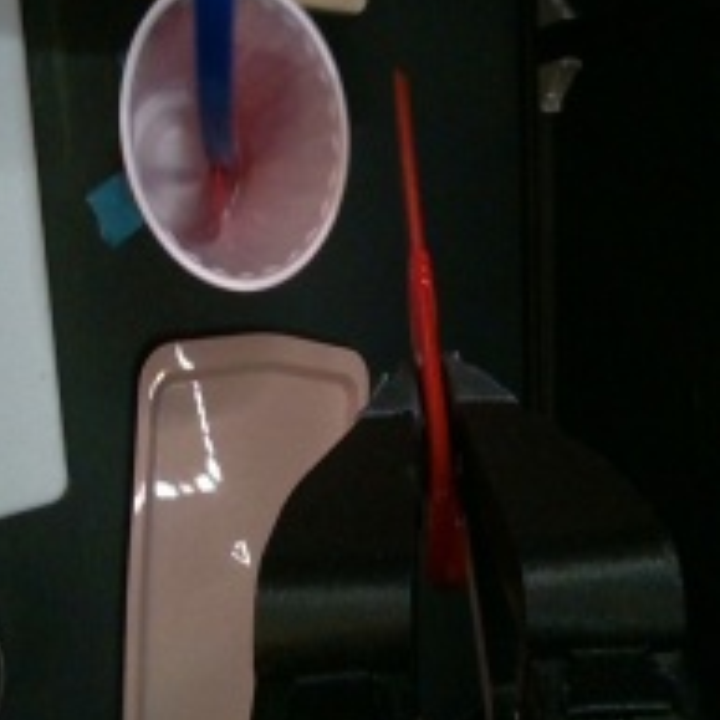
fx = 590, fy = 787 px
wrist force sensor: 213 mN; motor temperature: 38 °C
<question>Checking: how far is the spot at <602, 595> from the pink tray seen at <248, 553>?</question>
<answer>Approximately 34.9 cm.</answer>
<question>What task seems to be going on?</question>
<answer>moving a red utensil, perhaps into the cup</answer>
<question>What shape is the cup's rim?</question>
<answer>round, looks oval here</answer>
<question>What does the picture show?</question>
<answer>A black gripper holds a thin red utensil over a dark surface, near a pale pink tray and a cup with a blue-handled item in it.</answer>
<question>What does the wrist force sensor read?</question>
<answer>213 mN</answer>
